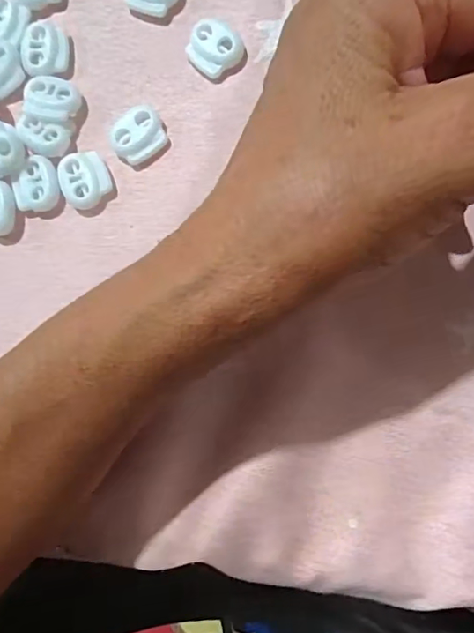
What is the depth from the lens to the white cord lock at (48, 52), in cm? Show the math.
Opposite edges: (44, 20), (44, 75)
True size across the line of sight ≈ 2.2 cm
Size in pixels = 75 − 20 = 55 px
Focal length ≈ 500 px
Distance from the camera = focal length × true size ÷ size in pixels = 500 × 2.2 ÷ 55 = 20.0 cm
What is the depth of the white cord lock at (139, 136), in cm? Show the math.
Opposite edges: (115, 153), (161, 119)
True size across the line of sight ≈ 2.2 cm
Size in pixels = √((161 − 115)² + (153 − 119)²) = 57 px
Distance from the camera = focal length × true size ÷ size in pixels = 500 × 2.2 ÷ 57 = 19.3 cm
